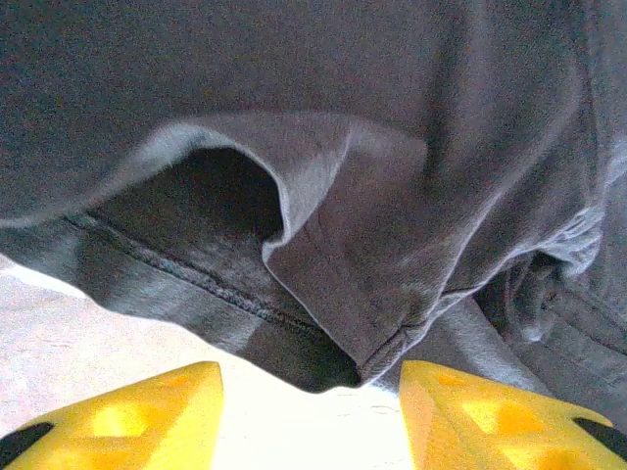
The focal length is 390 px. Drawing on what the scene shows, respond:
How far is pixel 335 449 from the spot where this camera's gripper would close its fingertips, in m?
0.113

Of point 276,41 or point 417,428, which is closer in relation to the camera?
point 417,428

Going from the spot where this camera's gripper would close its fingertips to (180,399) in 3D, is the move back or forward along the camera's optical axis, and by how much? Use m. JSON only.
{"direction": "back", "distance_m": 0.023}

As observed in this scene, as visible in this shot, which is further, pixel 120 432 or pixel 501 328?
pixel 501 328

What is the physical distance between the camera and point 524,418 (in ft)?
0.221

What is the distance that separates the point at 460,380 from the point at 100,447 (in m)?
0.065

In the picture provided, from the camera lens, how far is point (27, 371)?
11.7 centimetres

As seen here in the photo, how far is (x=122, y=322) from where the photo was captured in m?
0.124

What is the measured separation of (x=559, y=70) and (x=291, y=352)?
0.425ft

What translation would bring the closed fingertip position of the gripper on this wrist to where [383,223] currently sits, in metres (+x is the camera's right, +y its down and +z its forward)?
(0.024, -0.039, 0.036)

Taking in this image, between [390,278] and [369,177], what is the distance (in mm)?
34

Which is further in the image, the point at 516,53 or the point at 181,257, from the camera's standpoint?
the point at 516,53

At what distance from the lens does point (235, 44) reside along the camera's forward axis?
10.8 cm

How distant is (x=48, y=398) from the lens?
122 mm

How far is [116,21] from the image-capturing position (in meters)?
0.097

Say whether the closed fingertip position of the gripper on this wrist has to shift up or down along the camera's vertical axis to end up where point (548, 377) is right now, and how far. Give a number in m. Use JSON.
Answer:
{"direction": "down", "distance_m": 0.053}

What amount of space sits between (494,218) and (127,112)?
12.2cm

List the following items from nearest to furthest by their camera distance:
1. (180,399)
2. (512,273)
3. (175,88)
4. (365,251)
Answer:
(180,399) → (175,88) → (365,251) → (512,273)

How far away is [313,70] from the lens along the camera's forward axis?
11.6cm

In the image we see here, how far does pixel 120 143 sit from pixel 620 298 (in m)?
0.297

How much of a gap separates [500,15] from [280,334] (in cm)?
12.7

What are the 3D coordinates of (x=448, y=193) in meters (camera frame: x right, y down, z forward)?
(0.047, -0.014, 0.129)

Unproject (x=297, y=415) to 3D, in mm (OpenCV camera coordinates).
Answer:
(-5, 78, 166)

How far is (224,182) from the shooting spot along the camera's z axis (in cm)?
10.9

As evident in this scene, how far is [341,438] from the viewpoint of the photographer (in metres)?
0.182

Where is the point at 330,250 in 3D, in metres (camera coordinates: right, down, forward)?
(0.007, 0.004, 0.122)

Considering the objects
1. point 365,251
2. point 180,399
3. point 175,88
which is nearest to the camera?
point 180,399
